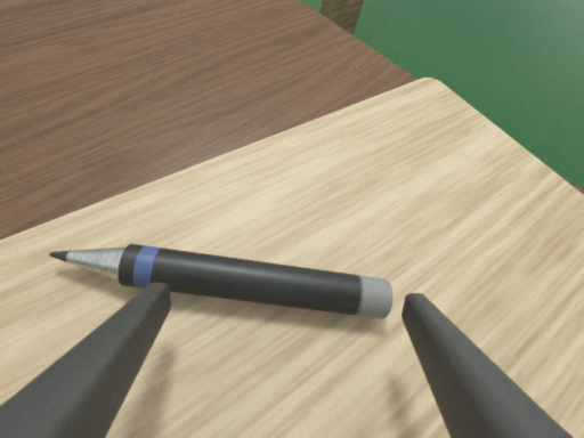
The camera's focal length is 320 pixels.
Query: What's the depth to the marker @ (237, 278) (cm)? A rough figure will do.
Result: 13
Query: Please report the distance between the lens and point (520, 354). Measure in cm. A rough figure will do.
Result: 14
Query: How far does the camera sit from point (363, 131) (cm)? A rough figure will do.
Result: 21
